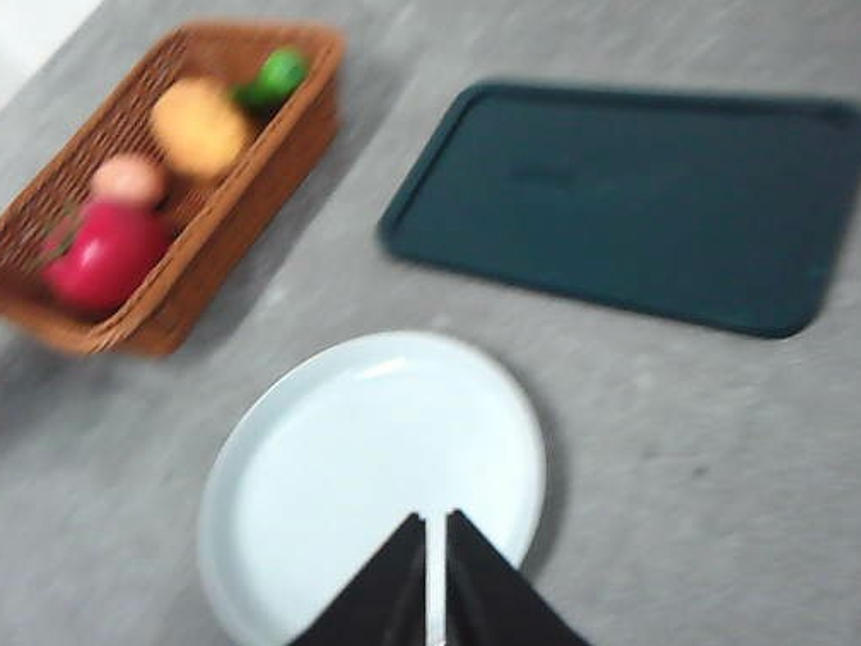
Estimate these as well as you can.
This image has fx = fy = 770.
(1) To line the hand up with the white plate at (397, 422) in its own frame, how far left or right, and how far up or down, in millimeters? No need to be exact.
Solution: 20 mm to the left; 117 mm down
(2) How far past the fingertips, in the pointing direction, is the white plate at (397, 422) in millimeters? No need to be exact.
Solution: Around 276 mm
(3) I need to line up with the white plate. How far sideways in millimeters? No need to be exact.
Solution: 20 mm to the left
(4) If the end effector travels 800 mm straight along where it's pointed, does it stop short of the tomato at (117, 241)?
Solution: No
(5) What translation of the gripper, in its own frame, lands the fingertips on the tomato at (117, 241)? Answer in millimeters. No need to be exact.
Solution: 201 mm to the left; 41 mm down; 380 mm forward
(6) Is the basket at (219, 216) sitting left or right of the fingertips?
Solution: Left
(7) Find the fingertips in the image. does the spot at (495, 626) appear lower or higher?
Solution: Lower
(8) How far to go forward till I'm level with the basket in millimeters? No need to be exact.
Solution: Around 376 mm
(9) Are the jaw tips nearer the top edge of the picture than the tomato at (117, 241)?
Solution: No
